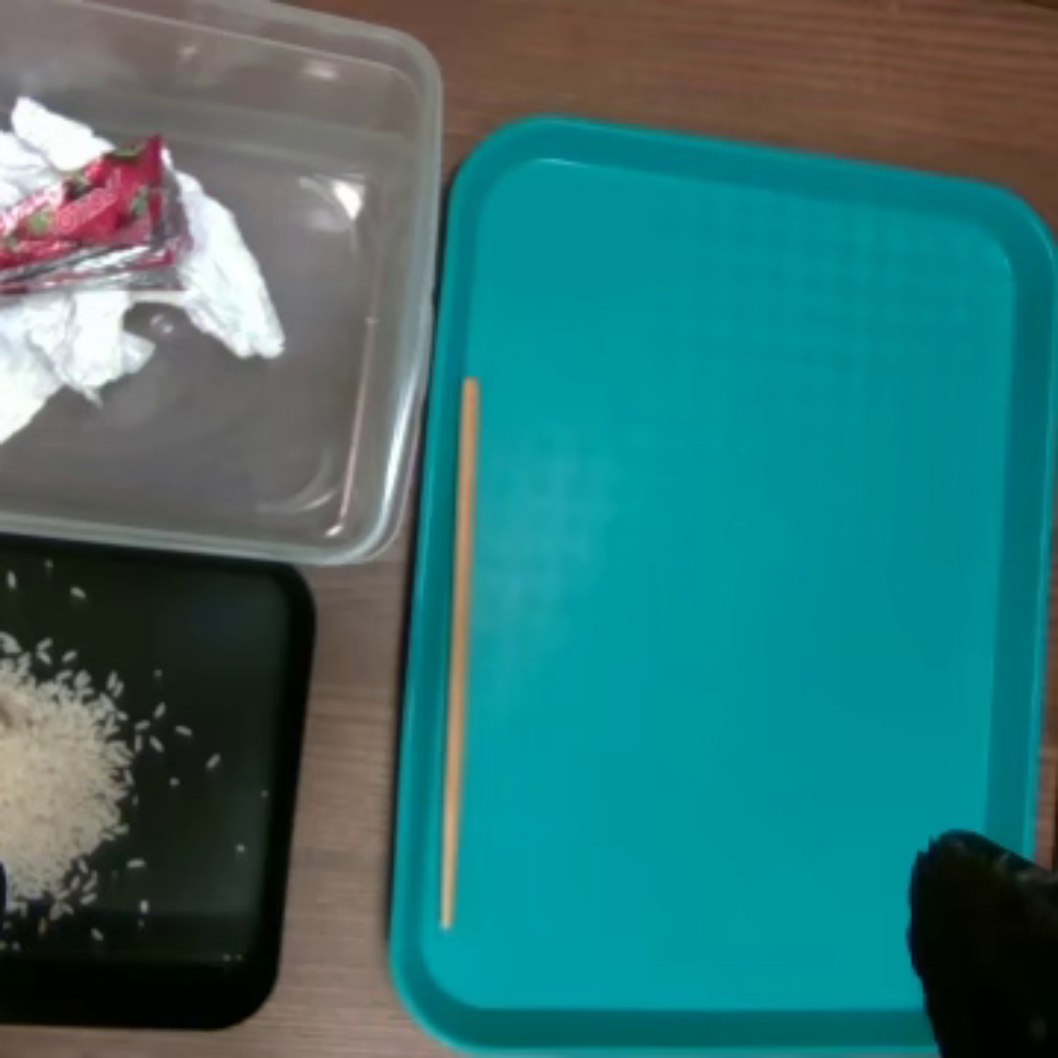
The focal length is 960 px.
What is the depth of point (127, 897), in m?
0.399
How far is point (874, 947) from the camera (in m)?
0.452
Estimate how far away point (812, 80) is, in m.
0.464
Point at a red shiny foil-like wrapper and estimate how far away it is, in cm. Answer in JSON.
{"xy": [95, 230], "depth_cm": 36.2}
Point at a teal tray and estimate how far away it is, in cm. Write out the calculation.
Location: (747, 321)
Endpoints: (415, 576), (1045, 619)
Apparent size = √((1045 − 415)² + (619 − 576)²) = 631 px
Real size ≈ 30.4 cm
Distance = focal length × real size ÷ apparent size = 960 × 30.4 ÷ 631 = 46.3 cm
